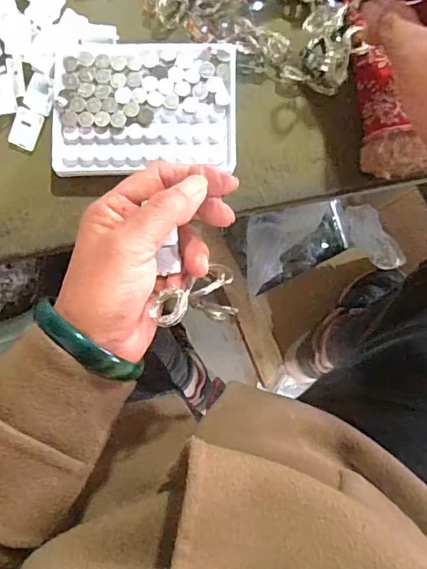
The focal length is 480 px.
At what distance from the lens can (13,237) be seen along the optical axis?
1.110 ft

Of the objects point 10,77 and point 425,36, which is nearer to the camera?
point 425,36

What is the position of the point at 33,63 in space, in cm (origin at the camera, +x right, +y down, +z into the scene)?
(-13.2, -16.2, 33.8)

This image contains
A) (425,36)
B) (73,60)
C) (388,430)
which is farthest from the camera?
(388,430)

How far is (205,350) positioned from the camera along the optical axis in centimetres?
102.2

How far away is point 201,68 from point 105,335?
8.18 inches

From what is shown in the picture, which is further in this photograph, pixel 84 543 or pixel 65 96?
pixel 65 96

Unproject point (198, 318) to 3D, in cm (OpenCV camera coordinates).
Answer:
(-3.2, 7.1, 100.6)

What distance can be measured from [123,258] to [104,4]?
0.771ft

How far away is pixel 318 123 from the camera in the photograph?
1.185 feet

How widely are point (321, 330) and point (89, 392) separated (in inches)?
22.79

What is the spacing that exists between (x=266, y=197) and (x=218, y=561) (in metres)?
0.239

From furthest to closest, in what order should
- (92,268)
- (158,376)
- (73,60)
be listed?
(158,376) → (73,60) → (92,268)

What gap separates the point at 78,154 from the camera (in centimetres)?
33.5

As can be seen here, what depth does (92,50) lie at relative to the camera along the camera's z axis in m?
0.338

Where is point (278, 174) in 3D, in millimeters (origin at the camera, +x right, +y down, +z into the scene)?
(47, -81, 355)

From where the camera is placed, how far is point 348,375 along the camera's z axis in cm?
48.7

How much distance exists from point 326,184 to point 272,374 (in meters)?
0.477

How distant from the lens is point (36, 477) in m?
0.246

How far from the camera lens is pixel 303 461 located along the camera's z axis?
0.373 meters

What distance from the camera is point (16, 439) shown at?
237mm

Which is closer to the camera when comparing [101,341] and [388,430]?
[101,341]

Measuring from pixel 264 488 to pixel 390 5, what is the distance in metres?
0.288
